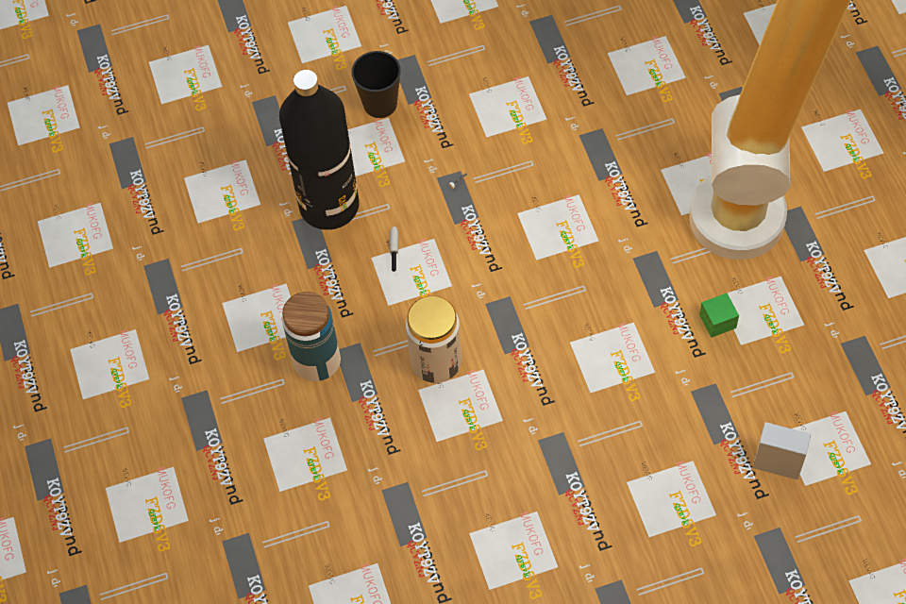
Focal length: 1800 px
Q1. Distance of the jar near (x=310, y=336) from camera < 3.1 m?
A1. yes

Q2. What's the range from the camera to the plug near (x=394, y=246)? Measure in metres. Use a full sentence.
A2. The camera sees the plug near (x=394, y=246) at a depth of 2.56 m.

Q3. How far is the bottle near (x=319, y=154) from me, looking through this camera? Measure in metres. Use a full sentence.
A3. In camera coordinates, the bottle near (x=319, y=154) has a depth of 2.42 m.

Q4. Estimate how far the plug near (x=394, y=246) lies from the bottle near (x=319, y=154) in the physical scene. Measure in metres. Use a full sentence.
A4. The bottle near (x=319, y=154) and the plug near (x=394, y=246) sit about 0.21 m from each other.

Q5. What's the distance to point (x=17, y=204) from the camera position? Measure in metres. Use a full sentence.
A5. Point (x=17, y=204) has a depth from the camera of 2.63 m.

